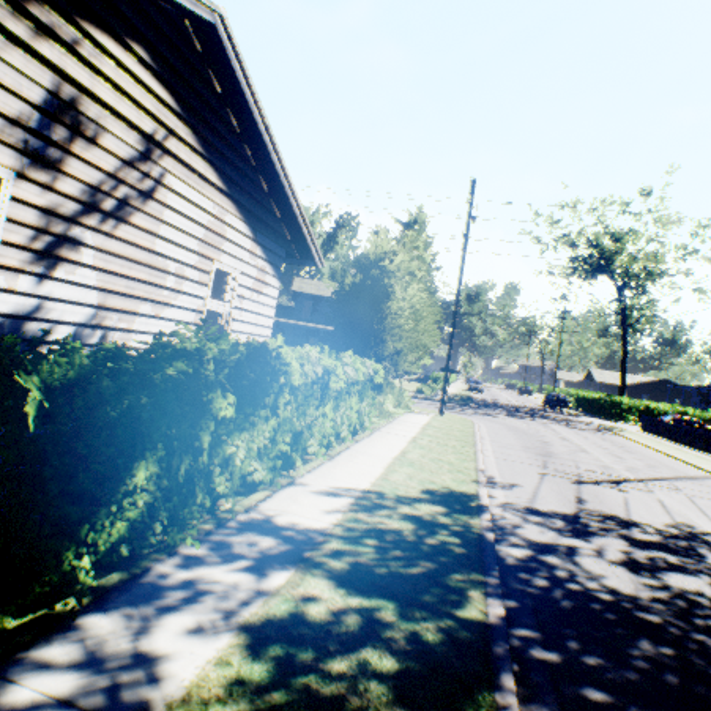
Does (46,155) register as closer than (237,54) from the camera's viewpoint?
Yes

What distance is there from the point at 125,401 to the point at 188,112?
16.3 feet

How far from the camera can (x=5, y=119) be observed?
459 centimetres

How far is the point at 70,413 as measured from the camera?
3.81 meters

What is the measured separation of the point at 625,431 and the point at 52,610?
37.7 metres

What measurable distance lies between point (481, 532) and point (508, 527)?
3.67 feet

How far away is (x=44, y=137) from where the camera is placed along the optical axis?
198 inches

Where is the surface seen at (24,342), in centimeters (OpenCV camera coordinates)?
(-349, -16, 532)

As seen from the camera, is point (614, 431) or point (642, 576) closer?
point (642, 576)

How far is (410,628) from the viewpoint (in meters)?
4.60

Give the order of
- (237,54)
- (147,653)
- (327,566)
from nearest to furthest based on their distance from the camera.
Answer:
(147,653)
(327,566)
(237,54)

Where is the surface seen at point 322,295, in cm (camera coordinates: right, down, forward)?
(-352, -653, 5277)

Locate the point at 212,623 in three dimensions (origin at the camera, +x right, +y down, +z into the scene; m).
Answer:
(-1.13, 2.09, 4.18)

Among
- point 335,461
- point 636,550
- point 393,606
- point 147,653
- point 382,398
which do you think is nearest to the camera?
point 147,653

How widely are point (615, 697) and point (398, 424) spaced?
46.8 feet

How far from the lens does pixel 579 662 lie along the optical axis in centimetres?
473

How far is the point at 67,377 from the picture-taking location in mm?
3749

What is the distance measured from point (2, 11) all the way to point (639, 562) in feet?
33.7

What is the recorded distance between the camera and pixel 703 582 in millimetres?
7349

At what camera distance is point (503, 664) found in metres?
4.28

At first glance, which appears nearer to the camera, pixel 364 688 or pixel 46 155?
pixel 364 688

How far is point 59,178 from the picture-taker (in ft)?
17.4

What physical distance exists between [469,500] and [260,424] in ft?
13.9
